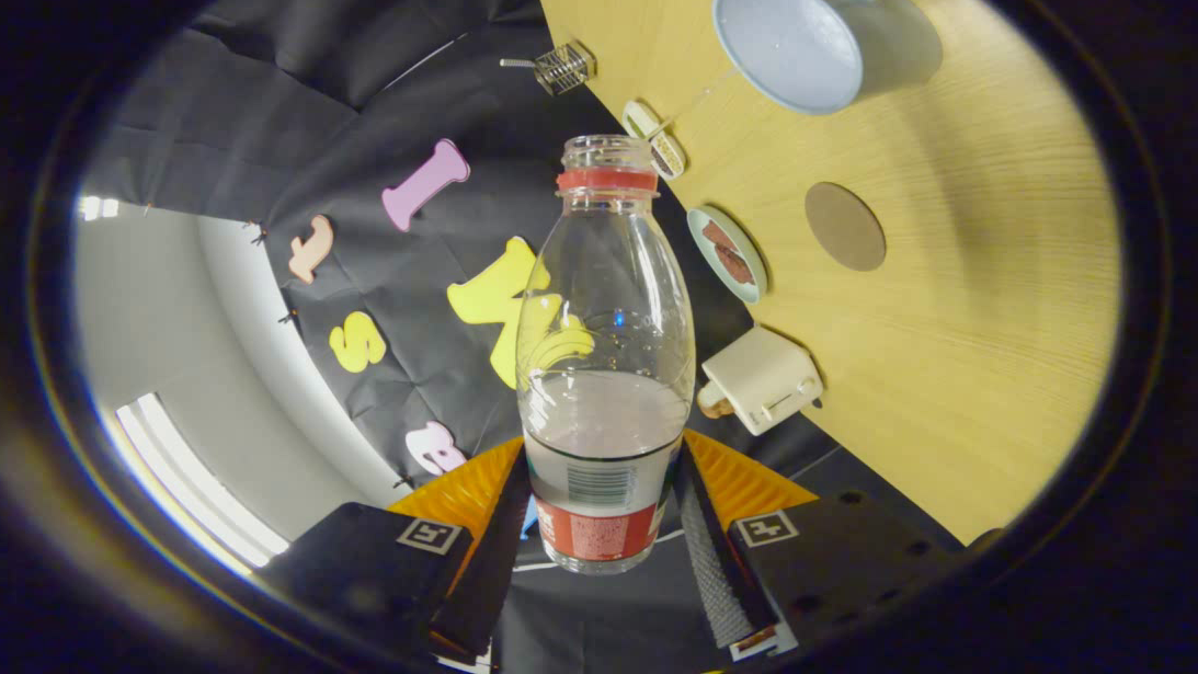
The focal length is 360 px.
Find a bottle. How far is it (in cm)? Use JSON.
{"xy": [603, 316], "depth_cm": 9.9}
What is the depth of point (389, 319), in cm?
100.8
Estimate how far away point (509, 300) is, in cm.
90.8
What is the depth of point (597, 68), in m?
0.519
